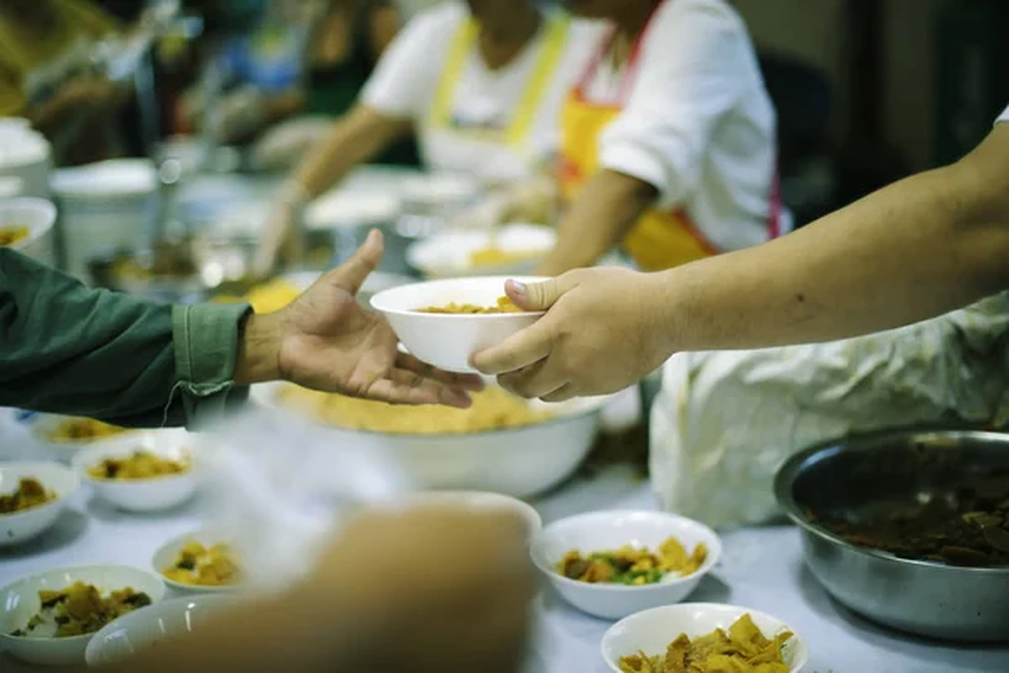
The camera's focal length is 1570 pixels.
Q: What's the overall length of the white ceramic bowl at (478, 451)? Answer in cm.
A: about 28.7 cm
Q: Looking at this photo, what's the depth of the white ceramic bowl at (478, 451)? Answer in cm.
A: about 132.0 cm
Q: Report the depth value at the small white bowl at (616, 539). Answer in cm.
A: about 127.3 cm
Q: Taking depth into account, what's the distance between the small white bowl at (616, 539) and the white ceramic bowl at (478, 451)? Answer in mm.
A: about 139 mm
